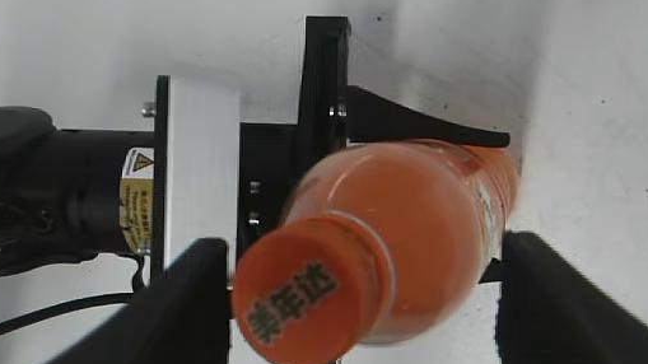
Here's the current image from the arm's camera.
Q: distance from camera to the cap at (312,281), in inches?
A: 4.6 inches
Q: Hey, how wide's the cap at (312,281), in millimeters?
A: 32 millimeters
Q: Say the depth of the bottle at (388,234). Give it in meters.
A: 0.145 meters
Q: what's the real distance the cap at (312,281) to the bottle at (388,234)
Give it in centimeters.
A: 3.1 centimeters
